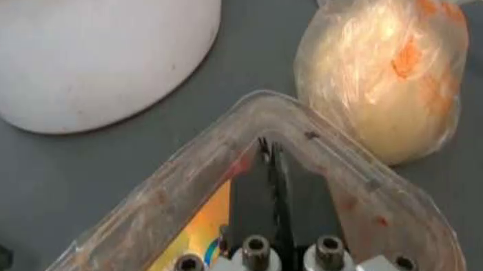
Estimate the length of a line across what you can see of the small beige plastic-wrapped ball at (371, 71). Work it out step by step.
Physical size: about 8.4 cm
Opposite edges: (295, 61), (459, 83)
Apparent size = sqrt((459 - 295)^2 + (83 - 61)^2) = 165 px
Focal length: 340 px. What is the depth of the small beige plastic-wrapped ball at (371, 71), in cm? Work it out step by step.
Depth = focal length * physical size / apparent size = 340 * 8.4 / 165 = 17.3 cm
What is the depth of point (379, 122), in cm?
16.4
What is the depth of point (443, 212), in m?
0.165
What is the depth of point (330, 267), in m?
0.090
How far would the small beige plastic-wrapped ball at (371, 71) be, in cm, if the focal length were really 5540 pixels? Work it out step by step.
Depth = focal length * physical size / apparent size = 5540 * 8.4 / 165 = 282.0 cm
